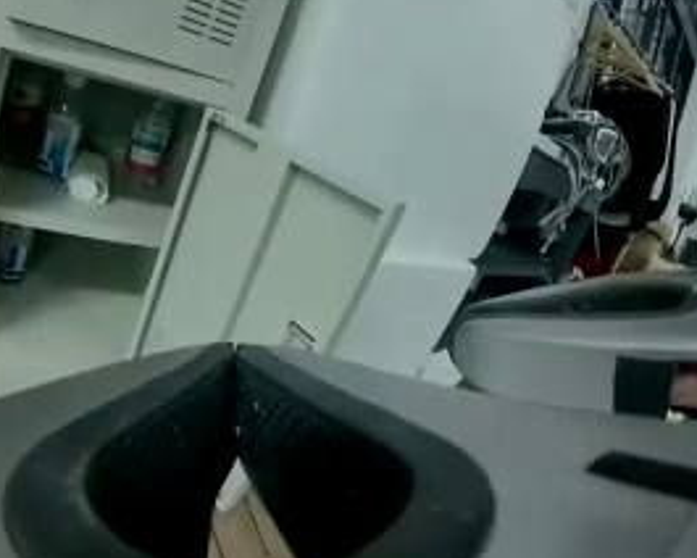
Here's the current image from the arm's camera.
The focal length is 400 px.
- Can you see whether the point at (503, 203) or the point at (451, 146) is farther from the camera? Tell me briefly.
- The point at (503, 203).
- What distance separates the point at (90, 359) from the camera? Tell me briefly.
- Around 53.6 cm.
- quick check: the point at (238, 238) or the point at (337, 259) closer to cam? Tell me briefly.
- the point at (337, 259)
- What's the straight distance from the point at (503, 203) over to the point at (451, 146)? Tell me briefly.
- Close to 22.9 cm.
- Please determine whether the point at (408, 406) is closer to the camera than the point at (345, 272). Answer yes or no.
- Yes
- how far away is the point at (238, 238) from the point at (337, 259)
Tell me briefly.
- Somewhere around 12.2 cm.
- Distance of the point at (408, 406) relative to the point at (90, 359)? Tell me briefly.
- 60.9 cm
